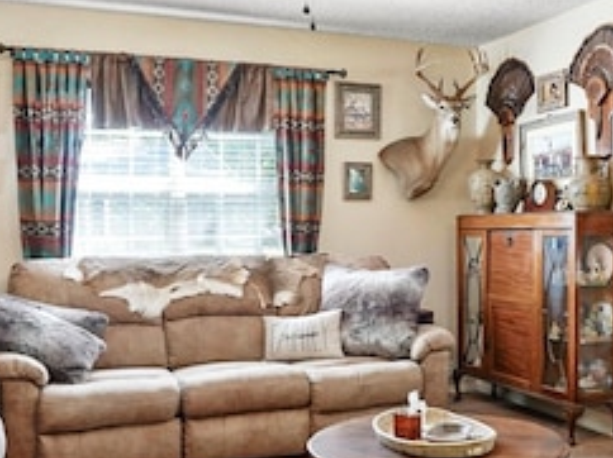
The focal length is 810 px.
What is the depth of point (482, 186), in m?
5.555
